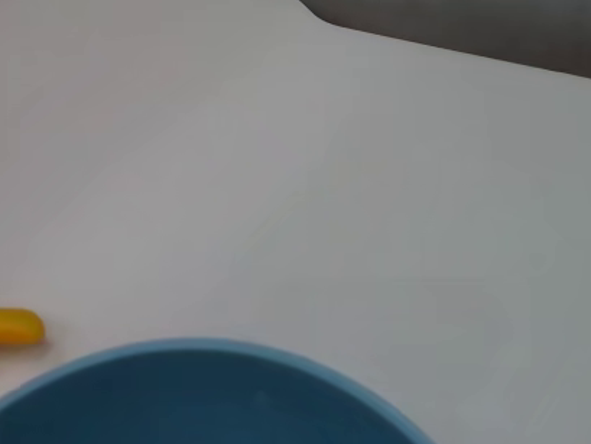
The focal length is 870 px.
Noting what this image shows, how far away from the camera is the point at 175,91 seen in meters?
0.52

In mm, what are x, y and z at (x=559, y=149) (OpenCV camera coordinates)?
(138, -38, 455)

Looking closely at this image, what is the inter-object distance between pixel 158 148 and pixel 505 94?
0.643 ft

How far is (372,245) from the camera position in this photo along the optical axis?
41.7cm

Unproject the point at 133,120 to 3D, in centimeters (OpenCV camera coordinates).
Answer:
(-9.3, -5.8, 50.3)

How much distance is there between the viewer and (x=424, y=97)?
496 mm

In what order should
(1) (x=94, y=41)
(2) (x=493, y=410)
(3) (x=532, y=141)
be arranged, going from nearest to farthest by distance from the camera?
1. (2) (x=493, y=410)
2. (3) (x=532, y=141)
3. (1) (x=94, y=41)

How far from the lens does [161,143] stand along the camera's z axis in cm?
48.6

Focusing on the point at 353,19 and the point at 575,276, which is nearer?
the point at 575,276

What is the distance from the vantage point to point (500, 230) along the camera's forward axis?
417mm

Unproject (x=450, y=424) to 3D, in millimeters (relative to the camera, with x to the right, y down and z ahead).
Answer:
(61, 80, 344)

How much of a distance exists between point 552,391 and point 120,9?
1.287 ft

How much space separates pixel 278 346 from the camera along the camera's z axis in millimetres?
378

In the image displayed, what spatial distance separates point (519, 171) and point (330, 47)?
15.7 centimetres

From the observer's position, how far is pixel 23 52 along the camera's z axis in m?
0.57

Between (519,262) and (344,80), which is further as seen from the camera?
(344,80)

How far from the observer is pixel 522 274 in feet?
1.30

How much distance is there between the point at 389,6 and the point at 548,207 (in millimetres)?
219

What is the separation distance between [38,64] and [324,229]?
241 millimetres

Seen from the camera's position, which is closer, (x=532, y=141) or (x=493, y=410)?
(x=493, y=410)

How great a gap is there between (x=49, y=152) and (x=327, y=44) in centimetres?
18.0

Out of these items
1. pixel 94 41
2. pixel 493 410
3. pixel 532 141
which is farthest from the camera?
pixel 94 41

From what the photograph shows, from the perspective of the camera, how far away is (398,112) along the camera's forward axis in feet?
1.61
